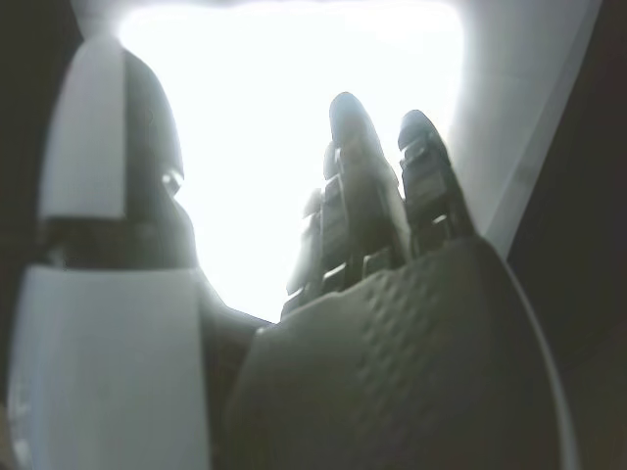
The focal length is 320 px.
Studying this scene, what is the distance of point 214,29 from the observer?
0.48 metres

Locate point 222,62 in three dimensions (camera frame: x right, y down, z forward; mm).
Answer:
(-177, -296, 506)

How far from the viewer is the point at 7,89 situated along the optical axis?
58.2 centimetres

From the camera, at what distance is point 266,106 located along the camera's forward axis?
1.718ft

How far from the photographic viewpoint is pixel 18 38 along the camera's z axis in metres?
0.55

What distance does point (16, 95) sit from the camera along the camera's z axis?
59.0 centimetres

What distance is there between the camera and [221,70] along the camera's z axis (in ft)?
1.68

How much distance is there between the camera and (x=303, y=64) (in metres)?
0.48

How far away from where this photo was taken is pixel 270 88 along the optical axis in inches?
20.00

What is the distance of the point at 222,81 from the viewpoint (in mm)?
521
